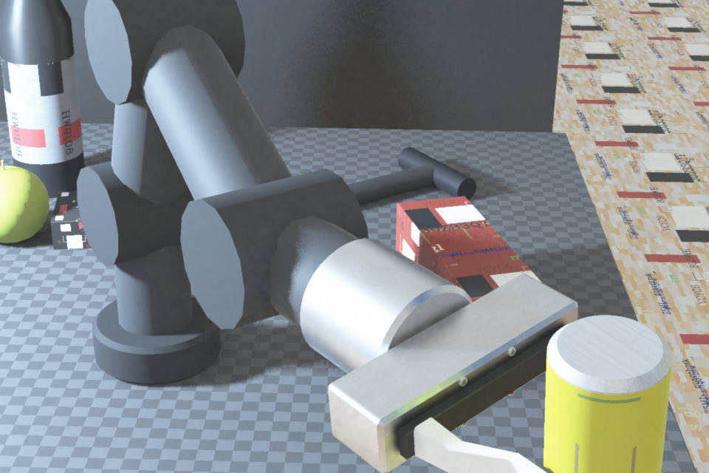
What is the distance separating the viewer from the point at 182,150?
29.60 inches

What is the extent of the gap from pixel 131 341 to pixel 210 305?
10.04 inches

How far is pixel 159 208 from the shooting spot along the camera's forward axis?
2.958ft

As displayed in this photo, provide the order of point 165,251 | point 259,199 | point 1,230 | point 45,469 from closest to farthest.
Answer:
point 259,199 → point 45,469 → point 165,251 → point 1,230

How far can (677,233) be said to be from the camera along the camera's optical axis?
303.2 centimetres

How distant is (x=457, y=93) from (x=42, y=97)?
2.072 feet

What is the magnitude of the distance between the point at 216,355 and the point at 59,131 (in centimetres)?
40.1

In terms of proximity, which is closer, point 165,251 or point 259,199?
point 259,199

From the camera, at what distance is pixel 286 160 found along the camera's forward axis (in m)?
1.394

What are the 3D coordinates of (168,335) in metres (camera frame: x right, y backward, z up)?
(-0.150, -0.955, -0.080)

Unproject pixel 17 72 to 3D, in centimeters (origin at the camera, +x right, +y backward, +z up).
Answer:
(-34.9, -122.7, 16.9)

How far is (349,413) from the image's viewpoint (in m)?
0.571

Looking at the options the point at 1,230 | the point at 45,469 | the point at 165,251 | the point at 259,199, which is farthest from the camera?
the point at 1,230

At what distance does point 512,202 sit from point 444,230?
0.254 meters

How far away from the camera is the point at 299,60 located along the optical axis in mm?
1641

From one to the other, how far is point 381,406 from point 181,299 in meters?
0.423

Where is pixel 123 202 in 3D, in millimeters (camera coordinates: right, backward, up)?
(-173, -887, 26)

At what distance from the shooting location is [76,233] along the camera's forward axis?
3.832 ft

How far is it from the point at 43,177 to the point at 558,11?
2.409ft

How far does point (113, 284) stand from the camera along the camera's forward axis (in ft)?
3.633

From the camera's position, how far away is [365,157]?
4.612 feet

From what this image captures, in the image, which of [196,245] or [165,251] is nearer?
[196,245]

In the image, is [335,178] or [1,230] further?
[1,230]
